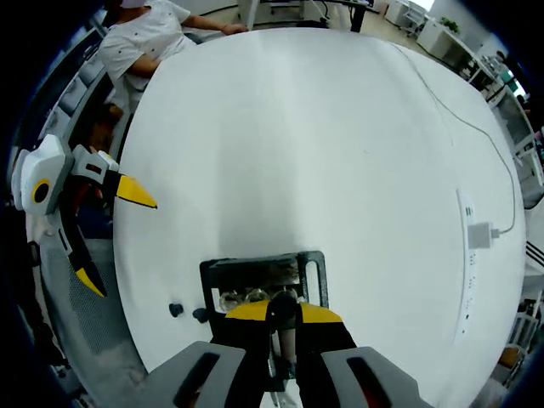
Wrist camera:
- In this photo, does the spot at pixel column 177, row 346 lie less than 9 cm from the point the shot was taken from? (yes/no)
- no
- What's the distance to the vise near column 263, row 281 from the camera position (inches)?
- 5.6 in
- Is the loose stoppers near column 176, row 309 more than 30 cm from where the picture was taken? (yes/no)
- no
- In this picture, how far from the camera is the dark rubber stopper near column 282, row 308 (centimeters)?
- 11.5 cm
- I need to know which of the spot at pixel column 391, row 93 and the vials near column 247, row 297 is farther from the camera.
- the spot at pixel column 391, row 93
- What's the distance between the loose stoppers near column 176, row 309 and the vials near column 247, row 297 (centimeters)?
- 11.6 cm
